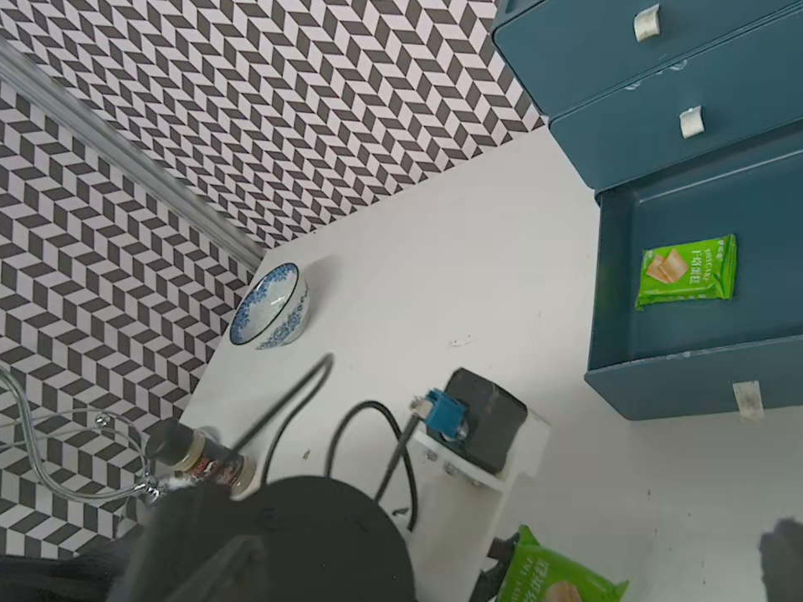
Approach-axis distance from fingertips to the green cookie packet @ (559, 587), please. roughly 4.7 inches
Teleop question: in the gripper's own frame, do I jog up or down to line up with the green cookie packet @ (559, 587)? down
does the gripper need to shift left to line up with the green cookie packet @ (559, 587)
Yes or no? no
